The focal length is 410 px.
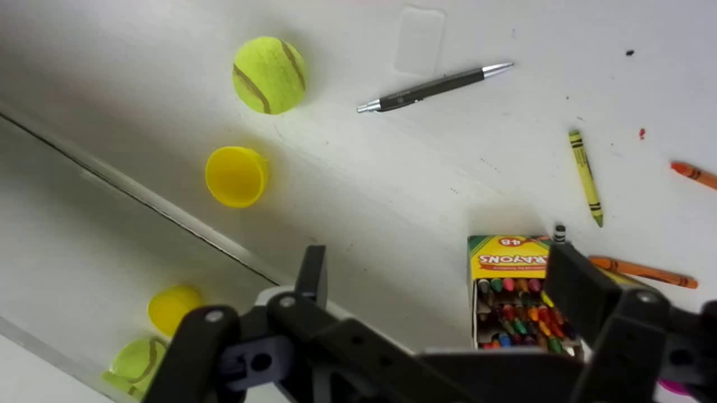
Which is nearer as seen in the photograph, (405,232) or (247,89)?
(247,89)

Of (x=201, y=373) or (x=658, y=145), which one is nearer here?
(x=201, y=373)

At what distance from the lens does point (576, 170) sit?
35.3cm

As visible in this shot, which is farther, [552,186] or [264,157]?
[264,157]

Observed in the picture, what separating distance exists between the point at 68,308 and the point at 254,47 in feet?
1.451

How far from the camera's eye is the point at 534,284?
0.977 feet

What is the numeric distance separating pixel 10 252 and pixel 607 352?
0.663 metres

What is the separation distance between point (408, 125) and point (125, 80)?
0.955 feet

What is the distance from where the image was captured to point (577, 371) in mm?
89

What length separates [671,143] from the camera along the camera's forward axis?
332 millimetres

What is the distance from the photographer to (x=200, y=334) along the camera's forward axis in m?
0.099

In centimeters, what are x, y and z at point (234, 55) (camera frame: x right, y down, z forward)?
(-11.9, -14.0, 38.4)

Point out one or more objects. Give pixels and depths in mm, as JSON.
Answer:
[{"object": "crayon box", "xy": [508, 264], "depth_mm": 322}]

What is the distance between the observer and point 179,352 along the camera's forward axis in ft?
0.305

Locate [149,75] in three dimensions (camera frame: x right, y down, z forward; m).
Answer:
(-0.211, -0.129, 0.409)

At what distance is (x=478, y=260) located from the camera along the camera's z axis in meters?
0.335

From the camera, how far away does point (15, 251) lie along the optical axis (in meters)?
0.521

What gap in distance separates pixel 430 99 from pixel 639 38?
0.162 meters
